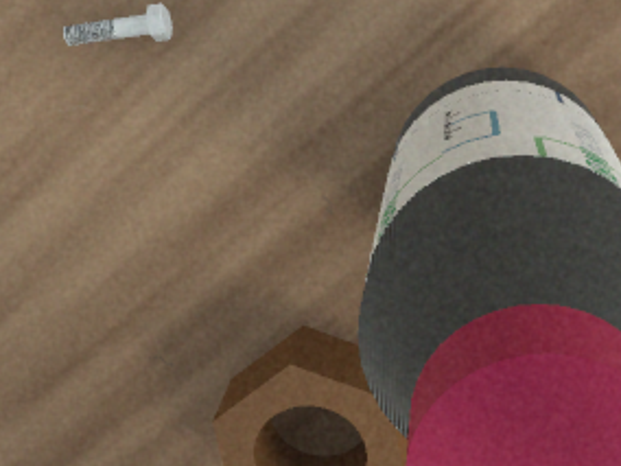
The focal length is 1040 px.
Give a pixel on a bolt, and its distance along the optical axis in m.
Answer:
(123, 27), 0.215 m

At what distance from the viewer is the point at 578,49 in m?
0.209

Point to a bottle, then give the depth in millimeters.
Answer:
[525, 338], 108 millimeters

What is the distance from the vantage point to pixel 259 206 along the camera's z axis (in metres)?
0.229

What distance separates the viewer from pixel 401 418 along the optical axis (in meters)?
0.135

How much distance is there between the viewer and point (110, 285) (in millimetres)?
240

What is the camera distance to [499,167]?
14.2cm

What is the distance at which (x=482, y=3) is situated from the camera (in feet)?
0.685

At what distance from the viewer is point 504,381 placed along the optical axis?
0.106m
